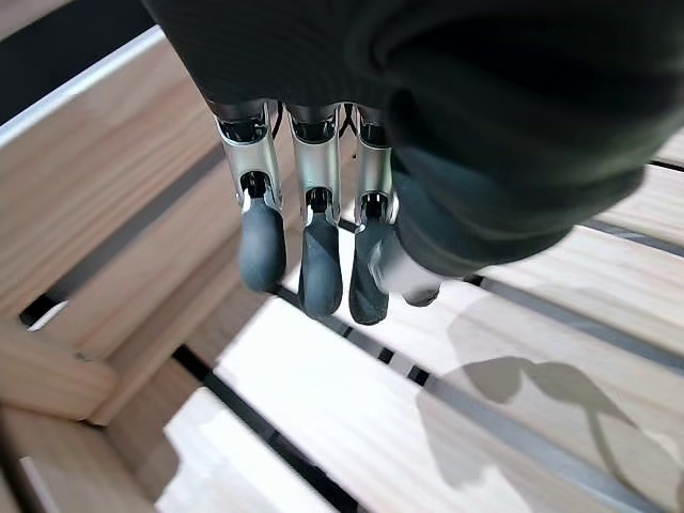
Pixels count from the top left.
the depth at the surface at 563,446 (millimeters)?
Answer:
The camera is 177 millimeters from the surface at 563,446.
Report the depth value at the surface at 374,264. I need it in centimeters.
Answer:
Somewhere near 11.2 centimeters.
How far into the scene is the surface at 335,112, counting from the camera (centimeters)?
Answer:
It's roughly 11.4 centimeters from the lens.
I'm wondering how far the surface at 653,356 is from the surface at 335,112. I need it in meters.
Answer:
Estimated: 0.217 meters.
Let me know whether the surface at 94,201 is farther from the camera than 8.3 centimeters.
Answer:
Yes
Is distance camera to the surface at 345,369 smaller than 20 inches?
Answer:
Yes
